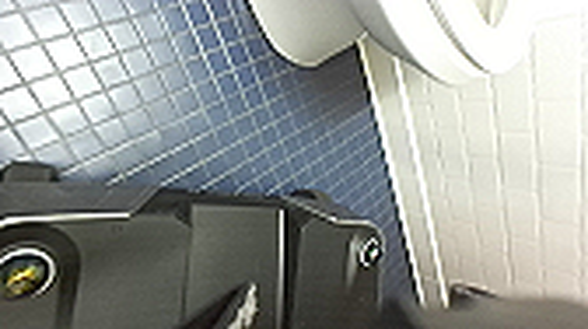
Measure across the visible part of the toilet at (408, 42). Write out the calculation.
Actual span ~ 49.9 cm
Edges: (274, 42), (526, 42)
Apparent span = 526 - 274 = 252 px
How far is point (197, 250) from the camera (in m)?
0.466
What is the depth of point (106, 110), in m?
0.593
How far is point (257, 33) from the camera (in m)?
0.750
